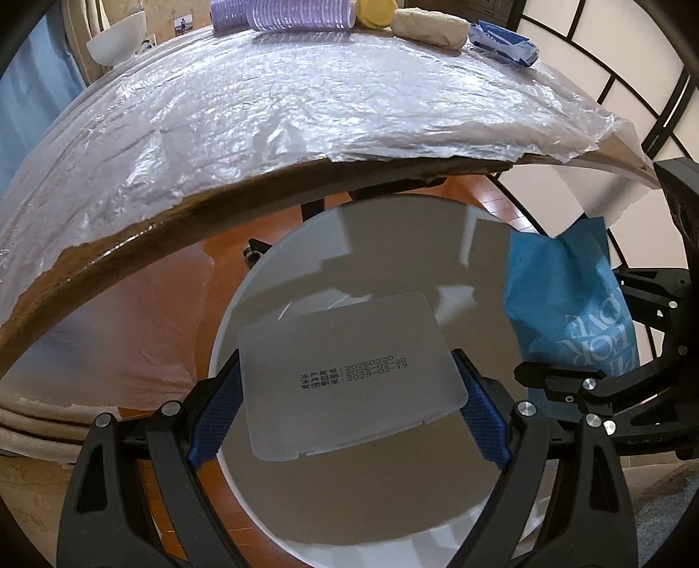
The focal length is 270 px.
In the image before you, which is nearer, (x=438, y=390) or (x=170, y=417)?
(x=170, y=417)

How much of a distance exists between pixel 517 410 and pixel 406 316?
5.9 centimetres

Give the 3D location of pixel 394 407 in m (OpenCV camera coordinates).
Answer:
(0.017, 0.044, 0.090)

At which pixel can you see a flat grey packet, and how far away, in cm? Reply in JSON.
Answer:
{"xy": [349, 376], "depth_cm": 9.5}

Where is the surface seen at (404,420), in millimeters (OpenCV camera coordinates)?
(21, 49, 87)

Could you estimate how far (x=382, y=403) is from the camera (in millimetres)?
91

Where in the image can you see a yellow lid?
[376,11]

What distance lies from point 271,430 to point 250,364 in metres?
0.027

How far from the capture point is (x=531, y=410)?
0.201ft

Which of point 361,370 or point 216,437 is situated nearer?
point 216,437

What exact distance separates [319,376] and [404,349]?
0.034 meters

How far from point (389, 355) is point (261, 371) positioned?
5.0cm

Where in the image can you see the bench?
(261, 130)

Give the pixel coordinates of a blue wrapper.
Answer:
(503, 42)

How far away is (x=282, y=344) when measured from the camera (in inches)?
3.99

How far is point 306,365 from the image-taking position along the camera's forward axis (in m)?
0.097

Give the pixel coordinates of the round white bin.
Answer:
(305,503)

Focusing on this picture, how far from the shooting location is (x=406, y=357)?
99 mm

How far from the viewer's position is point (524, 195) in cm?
98.3

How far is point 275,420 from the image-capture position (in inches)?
3.45

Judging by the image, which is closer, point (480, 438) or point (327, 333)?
point (480, 438)

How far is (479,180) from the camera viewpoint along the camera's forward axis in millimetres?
1123
